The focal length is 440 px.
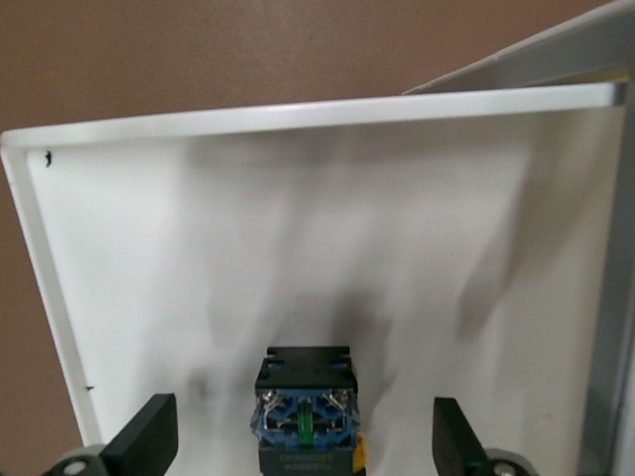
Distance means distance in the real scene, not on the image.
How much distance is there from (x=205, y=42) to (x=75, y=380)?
263 mm

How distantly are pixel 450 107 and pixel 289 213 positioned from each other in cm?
7.4

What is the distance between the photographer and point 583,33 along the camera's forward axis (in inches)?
3.78

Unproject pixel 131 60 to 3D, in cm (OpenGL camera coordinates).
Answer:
(-14.2, 13.6, -33.9)

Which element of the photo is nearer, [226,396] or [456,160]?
[456,160]

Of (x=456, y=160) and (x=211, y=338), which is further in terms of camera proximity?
(x=211, y=338)

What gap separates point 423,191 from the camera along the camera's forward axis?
14.3 cm

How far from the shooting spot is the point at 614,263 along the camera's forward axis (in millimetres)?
92

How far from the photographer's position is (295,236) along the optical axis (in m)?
0.154

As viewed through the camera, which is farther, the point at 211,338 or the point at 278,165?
the point at 211,338

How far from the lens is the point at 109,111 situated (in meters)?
0.349

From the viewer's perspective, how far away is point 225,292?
16.2 cm

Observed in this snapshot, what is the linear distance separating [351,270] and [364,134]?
0.049 metres

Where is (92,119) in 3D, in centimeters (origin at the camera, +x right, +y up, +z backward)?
(-17.6, 9.3, -35.0)

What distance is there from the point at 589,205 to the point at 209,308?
5.38 inches

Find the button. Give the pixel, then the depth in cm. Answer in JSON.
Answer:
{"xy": [304, 414], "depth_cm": 14.4}

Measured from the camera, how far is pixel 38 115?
0.350 m

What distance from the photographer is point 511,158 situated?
13.6 cm
